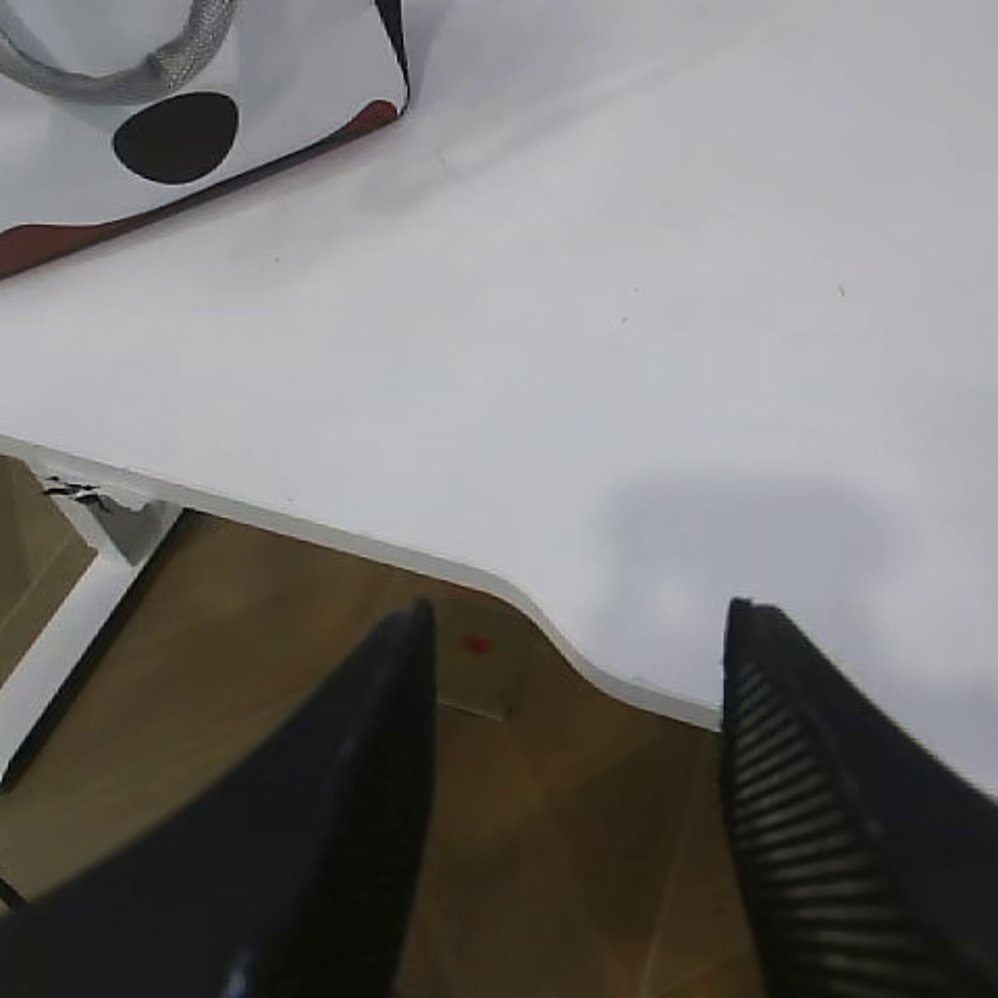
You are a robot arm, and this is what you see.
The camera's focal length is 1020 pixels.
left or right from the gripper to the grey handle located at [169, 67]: Left
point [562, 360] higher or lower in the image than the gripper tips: Higher
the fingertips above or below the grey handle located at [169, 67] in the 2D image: Below
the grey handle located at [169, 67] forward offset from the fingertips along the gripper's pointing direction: 34.0cm
